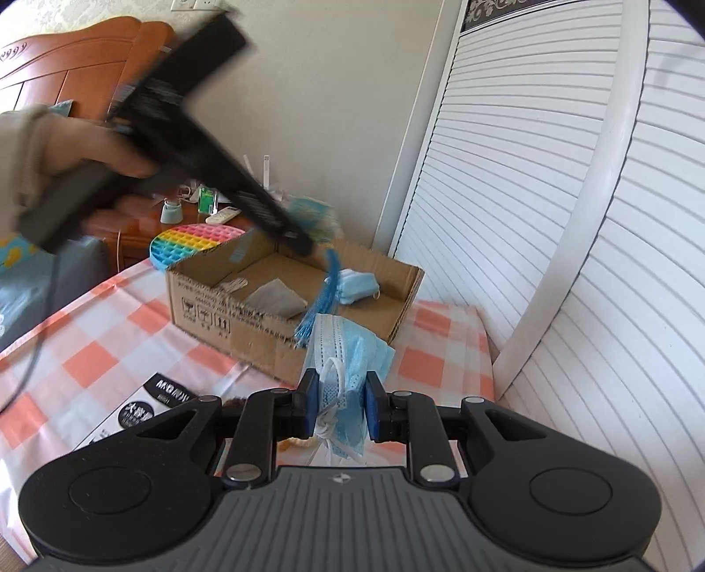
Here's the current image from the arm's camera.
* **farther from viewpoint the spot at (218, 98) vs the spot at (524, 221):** The spot at (218, 98)
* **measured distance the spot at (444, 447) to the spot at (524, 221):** 507 mm
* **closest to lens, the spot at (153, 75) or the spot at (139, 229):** The spot at (153, 75)
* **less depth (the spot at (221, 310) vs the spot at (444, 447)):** The spot at (444, 447)
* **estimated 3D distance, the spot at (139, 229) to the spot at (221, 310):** 554 mm
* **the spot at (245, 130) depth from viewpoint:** 905 mm
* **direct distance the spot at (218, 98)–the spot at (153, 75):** 942 mm
